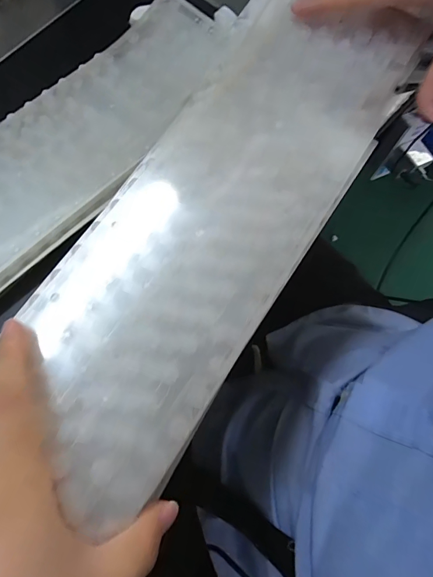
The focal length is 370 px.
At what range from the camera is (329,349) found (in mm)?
423

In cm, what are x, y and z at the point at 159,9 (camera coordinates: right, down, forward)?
(-5.4, -26.9, 33.8)

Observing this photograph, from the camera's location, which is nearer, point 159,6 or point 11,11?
point 159,6

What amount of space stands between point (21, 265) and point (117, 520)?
183 millimetres

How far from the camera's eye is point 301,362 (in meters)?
0.421

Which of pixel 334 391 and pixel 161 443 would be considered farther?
pixel 334 391

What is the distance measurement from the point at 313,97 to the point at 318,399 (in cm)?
25.4

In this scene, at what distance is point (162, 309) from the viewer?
0.705 feet

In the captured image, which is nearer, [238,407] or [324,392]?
[324,392]

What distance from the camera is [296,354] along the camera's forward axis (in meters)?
0.442

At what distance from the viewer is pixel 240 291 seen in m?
0.223

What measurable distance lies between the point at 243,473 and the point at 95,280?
29.4 centimetres

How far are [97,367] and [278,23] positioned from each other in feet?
0.913

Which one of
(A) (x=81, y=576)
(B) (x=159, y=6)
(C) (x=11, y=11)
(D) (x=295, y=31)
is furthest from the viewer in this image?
(C) (x=11, y=11)

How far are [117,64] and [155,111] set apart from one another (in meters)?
0.068

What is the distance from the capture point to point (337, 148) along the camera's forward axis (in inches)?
10.29

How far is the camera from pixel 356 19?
271mm

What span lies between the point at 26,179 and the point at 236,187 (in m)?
0.175

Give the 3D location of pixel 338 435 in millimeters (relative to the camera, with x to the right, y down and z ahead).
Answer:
(88, 106, 296)

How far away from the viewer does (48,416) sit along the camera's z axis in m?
0.190

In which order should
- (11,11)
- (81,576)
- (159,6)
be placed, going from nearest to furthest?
(81,576) < (159,6) < (11,11)

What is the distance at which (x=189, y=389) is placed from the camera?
205mm

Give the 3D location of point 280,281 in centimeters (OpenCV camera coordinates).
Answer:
(3.7, -0.5, 22.7)
